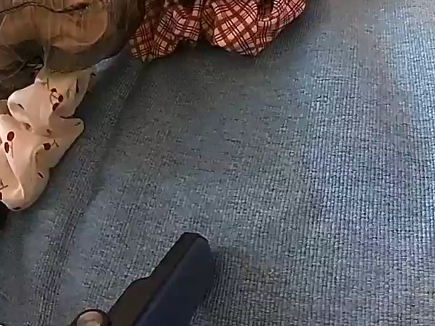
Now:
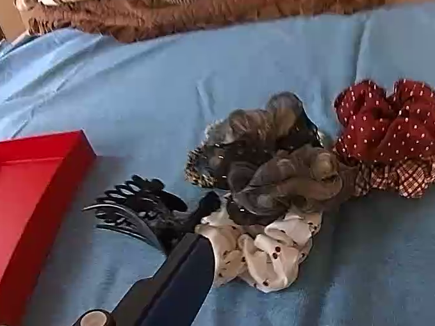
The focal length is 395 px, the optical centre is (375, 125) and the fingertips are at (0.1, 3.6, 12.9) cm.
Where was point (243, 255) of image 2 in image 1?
out of view
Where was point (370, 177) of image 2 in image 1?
[172, 17]
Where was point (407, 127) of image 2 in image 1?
out of view
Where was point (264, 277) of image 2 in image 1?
[0, 183]
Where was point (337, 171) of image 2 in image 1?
out of view
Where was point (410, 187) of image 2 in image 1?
[232, 32]
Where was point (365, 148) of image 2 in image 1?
out of view
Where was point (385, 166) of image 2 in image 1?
out of view
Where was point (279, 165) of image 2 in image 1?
out of view
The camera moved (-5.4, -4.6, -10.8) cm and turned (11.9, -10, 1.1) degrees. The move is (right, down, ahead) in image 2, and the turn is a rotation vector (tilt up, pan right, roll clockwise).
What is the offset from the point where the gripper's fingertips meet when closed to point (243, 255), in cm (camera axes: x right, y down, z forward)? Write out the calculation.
Match in image 1: out of view, so can't triangulate
Depth ≈ 22.6 cm
Right of the camera ≈ -8.2 cm
Down from the camera ≈ 8.0 cm
Offset = (right, down, depth) - fingertips = (-8.2, 8.0, 22.6) - (0.1, 3.6, 12.9) = (-8.3, 4.4, 9.7) cm
Between the fingers? no
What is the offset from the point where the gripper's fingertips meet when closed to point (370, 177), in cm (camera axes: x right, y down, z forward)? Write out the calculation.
Match in image 1: (172, 17)
Lens distortion: too large to triangulate
Depth ≈ 27.0 cm
Right of the camera = (x - centre x) * depth / focal length = (370 - 375) * 27.0 / 395 = -0.3 cm
Down from the camera = (y - centre y) * depth / focal length = (177 - 125) * 27.0 / 395 = 3.6 cm
Offset = (right, down, depth) - fingertips = (-0.3, 3.6, 27.0) - (0.1, 3.6, 12.9) = (-0.4, 0.0, 14.1) cm
Between the fingers? no
